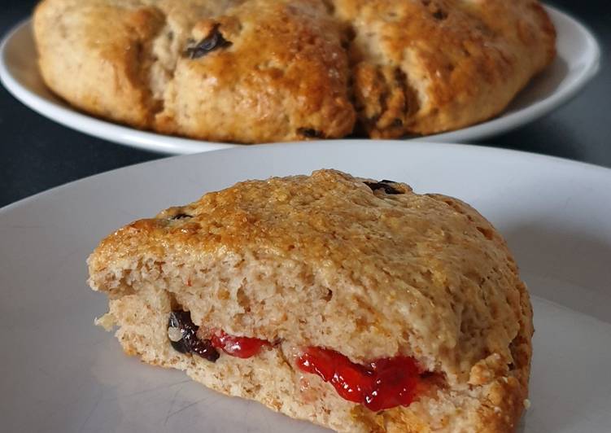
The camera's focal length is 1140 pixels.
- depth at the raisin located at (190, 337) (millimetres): 236
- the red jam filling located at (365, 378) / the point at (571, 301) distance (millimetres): 56
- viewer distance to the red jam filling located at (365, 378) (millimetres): 218
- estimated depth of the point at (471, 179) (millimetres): 278
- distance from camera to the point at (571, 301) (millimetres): 247
